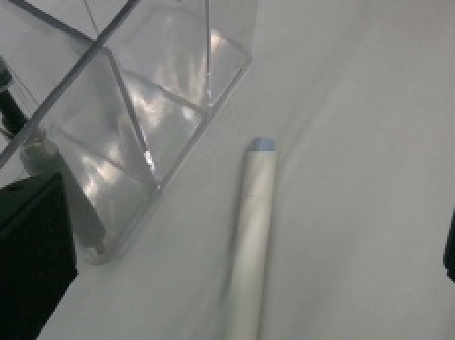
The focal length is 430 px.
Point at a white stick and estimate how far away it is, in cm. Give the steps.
Location: (260, 164)
Edge pixels: (230, 290), (261, 293)
Apparent span = √((261 - 230)² + (293 - 290)²) = 31 px
Actual span ≈ 1.3 cm
Depth = focal length · actual span / apparent span = 430 · 1.3 / 31 = 18.0 cm
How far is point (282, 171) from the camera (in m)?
0.195
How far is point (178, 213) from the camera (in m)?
0.189
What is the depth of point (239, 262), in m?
0.173
